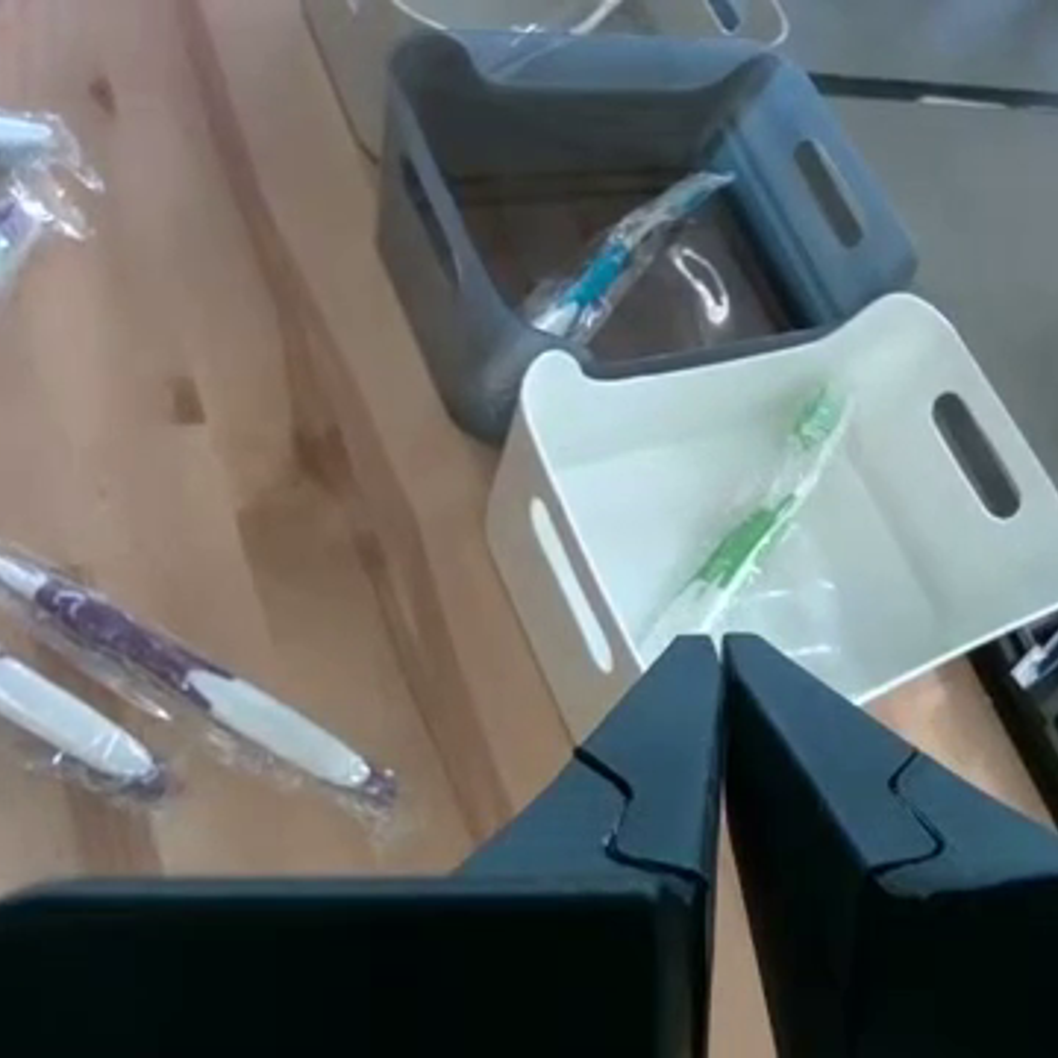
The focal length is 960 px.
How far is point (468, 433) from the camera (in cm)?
36.9
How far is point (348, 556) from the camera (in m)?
0.330
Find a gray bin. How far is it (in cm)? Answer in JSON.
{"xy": [545, 127], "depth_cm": 40.7}
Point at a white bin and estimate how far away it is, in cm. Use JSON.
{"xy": [909, 574], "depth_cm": 41.9}
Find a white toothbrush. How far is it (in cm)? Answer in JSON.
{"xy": [119, 642], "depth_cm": 28.6}
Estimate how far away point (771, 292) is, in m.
0.464
